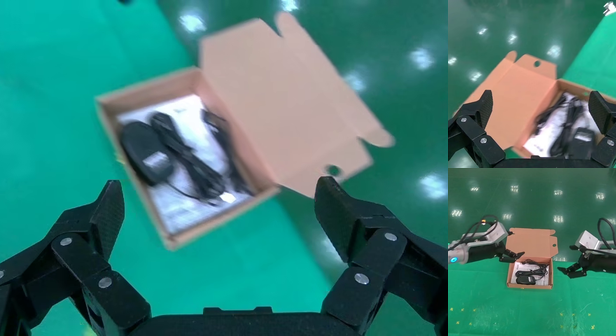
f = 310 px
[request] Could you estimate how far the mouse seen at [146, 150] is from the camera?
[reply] approx. 44 cm
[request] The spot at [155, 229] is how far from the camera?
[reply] approx. 44 cm
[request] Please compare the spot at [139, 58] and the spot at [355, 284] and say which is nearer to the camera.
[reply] the spot at [355, 284]
